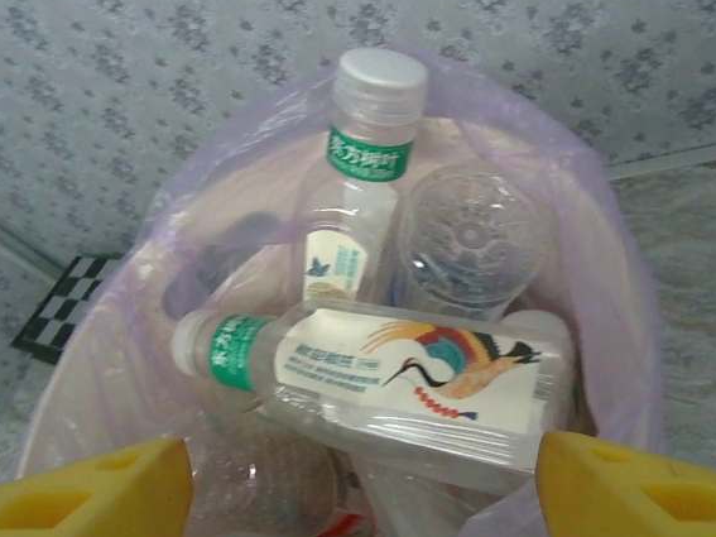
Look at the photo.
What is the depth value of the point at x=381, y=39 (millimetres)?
Approximately 486 mm

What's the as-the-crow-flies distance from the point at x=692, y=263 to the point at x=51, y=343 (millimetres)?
Approximately 829 mm

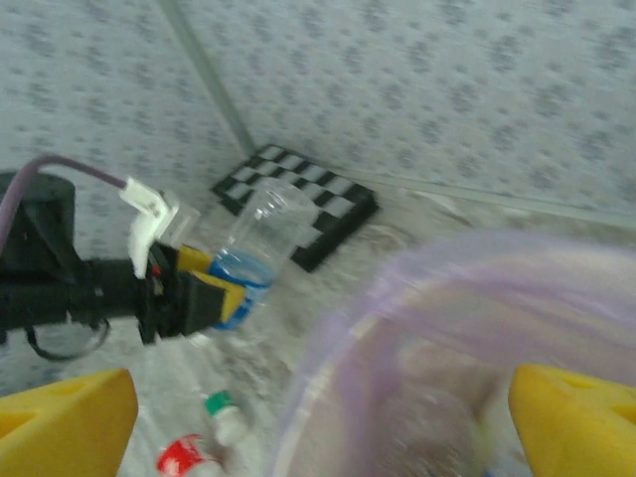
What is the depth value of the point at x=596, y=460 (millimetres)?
Approximately 66 mm

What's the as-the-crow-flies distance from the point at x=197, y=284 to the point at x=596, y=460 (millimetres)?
Approximately 318 mm

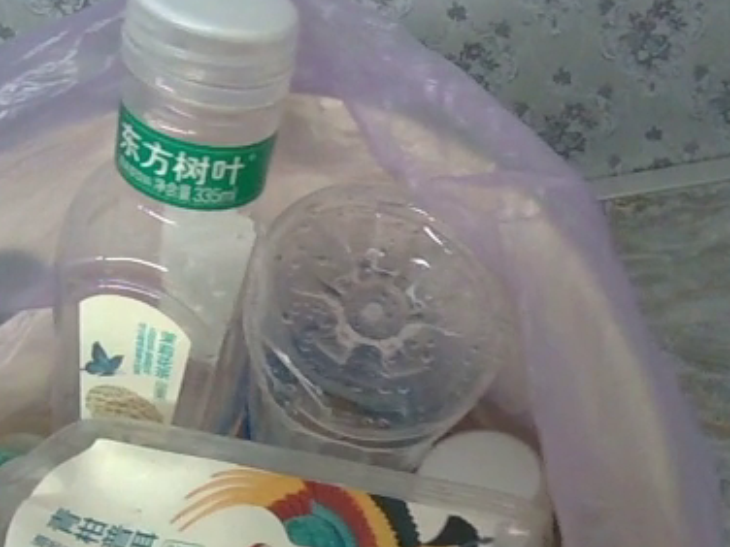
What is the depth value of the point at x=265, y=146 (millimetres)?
Approximately 190 mm

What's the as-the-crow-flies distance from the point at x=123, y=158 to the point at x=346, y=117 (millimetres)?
Approximately 58 mm

